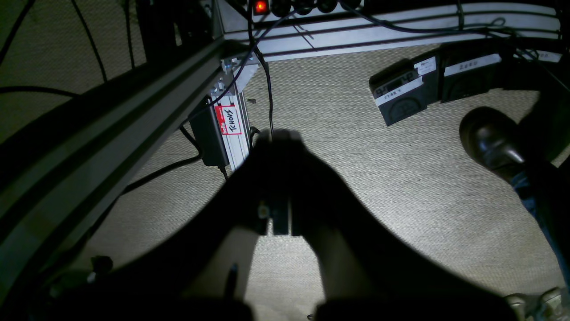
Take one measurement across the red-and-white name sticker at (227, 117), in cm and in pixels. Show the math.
True span ≈ 6.7 cm
Endpoints: (225, 106), (231, 134)
Span in pixels = √((231 - 225)² + (134 - 106)²) = 29 px
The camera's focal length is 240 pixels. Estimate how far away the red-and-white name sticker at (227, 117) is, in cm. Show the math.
Depth = focal length × true span / span in pixels = 240 × 6.7 / 29 = 55.4 cm
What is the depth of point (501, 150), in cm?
53.6
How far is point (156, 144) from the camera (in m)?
0.250
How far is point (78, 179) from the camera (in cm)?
15.9
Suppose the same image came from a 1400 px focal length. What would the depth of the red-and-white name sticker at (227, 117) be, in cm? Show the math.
Depth = focal length × true span / span in pixels = 1400 × 6.7 / 29 = 323.4 cm
